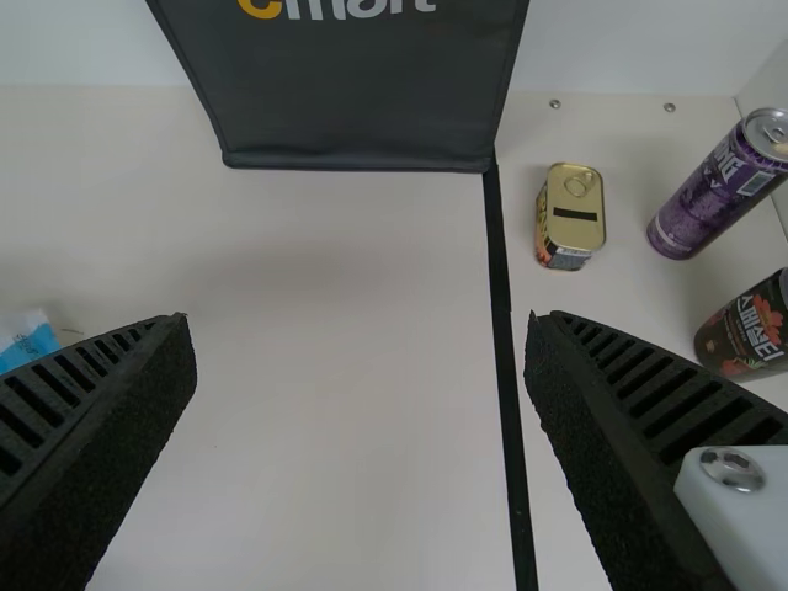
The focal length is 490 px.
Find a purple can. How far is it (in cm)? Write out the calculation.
Position in the image: (745, 166)
Endpoints: (703, 163), (749, 208)
Size in pixels = √((749 - 703)² + (208 - 163)²) = 64 px
Physical size ≈ 5.3 cm
Distance = focal length × physical size / size in pixels = 490 × 5.3 / 64 = 40.6 cm
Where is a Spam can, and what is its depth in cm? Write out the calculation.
Position in the image: (570, 202)
Endpoints: (570, 164), (570, 270)
Size in pixels = 270 - 164 = 106 px
Physical size ≈ 10.9 cm
Distance = focal length × physical size / size in pixels = 490 × 10.9 / 106 = 50.4 cm
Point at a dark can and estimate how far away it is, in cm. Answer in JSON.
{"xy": [740, 341], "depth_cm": 39.1}
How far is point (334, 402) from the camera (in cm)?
42.9
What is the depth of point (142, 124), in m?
0.560
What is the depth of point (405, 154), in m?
0.522
